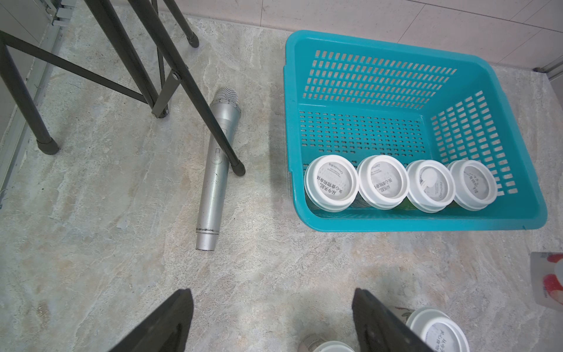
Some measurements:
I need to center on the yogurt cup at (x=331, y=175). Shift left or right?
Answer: Right, I think.
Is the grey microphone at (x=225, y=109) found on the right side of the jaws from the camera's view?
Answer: no
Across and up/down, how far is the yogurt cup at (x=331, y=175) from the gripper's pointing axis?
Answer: In gripper coordinates, pointing the fingers straight at the yogurt cup at (x=331, y=175) calls for a shift of 7.5 cm to the right and 2.1 cm down.
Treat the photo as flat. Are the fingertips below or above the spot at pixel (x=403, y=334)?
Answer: In the photo, the fingertips are above the spot at pixel (x=403, y=334).
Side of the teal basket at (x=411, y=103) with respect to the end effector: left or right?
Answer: My answer: right.
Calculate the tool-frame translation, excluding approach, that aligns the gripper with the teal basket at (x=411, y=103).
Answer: To center the teal basket at (x=411, y=103) on the tool axis, the gripper moves 26.6 cm to the right and 4.5 cm up.
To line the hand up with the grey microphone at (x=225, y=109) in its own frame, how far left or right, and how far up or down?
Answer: The gripper should go 7.2 cm to the left and 4.7 cm up.
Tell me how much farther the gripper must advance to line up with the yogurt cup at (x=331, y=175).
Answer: The yogurt cup at (x=331, y=175) is 17.4 cm ahead.
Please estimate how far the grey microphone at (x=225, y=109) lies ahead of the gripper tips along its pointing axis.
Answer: Approximately 24.5 cm.
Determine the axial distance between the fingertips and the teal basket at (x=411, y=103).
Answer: 34.3 cm.
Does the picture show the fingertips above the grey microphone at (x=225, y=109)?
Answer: No.
